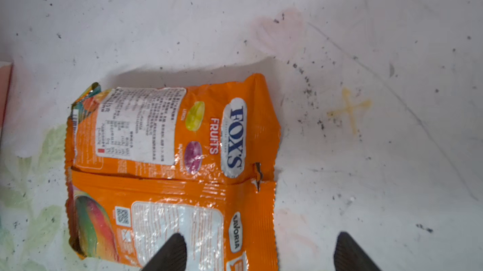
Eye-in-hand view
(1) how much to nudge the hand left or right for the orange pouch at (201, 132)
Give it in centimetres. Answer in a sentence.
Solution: Measured sideways from the fingers, the position of the orange pouch at (201, 132) is 3.3 centimetres left.
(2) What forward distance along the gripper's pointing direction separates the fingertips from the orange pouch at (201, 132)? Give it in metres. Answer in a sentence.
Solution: The forward distance from the fingertips along the approach axis to the orange pouch at (201, 132) is 0.055 metres.
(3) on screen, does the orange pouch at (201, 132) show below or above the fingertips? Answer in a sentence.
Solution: The orange pouch at (201, 132) appears above the fingertips in the image.
